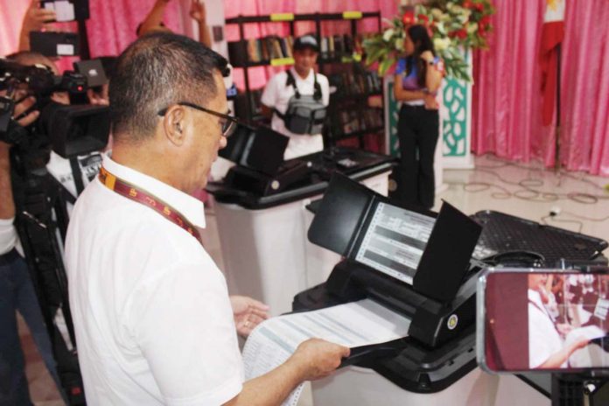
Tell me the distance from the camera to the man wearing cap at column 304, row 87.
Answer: about 4.18 m
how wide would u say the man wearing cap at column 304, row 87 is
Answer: about 0.37 m
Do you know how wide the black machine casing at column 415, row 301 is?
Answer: about 0.45 m
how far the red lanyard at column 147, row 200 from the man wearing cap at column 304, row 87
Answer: about 2.73 m
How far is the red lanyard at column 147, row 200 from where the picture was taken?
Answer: about 1.54 m
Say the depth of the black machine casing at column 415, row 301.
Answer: about 1.86 m
